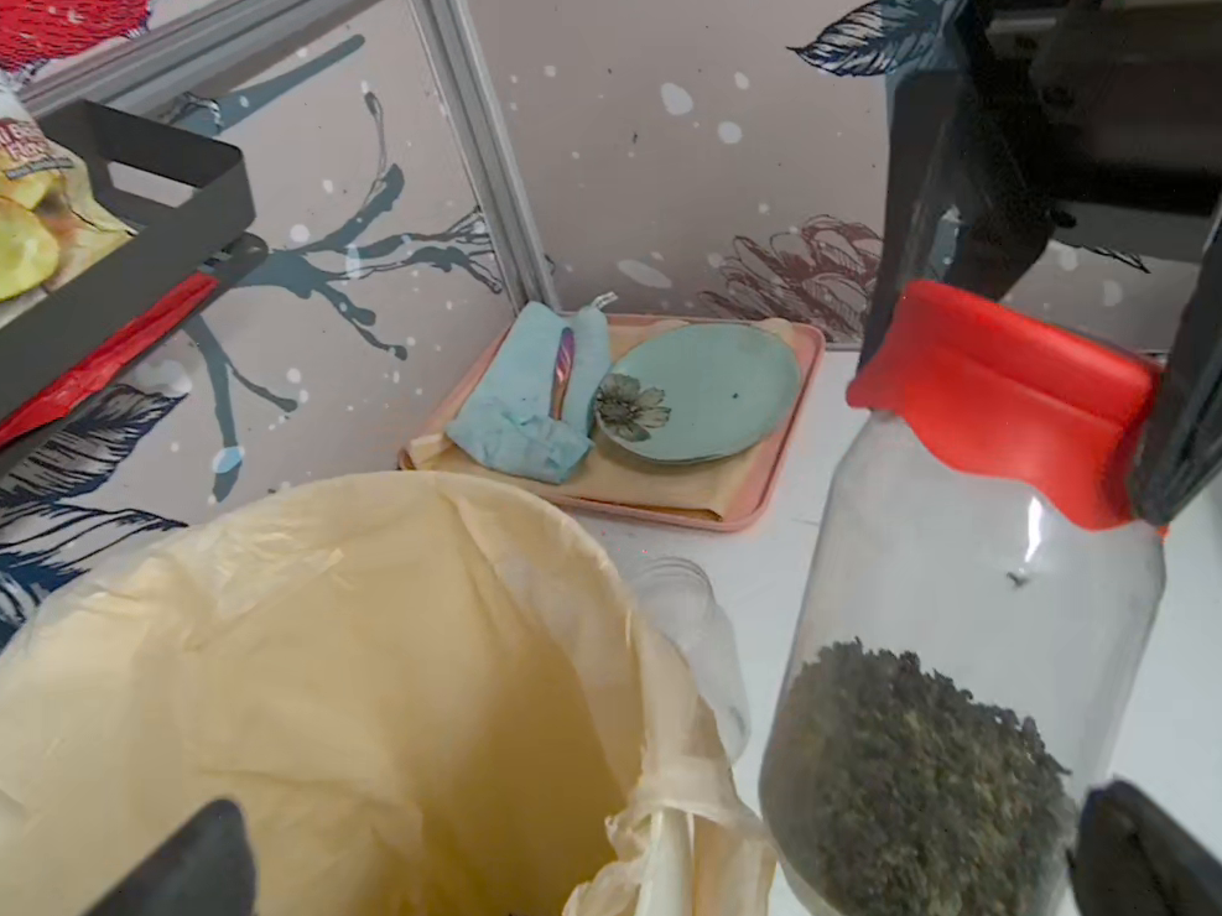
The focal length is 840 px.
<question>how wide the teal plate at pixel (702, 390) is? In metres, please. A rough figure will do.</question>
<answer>About 0.20 metres</answer>
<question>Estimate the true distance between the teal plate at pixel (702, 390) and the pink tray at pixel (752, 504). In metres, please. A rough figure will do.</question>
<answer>About 0.15 metres</answer>
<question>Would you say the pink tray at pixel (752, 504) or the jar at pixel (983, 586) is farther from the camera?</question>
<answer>The pink tray</answer>
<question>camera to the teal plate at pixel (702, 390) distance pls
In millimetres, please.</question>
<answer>About 814 millimetres</answer>
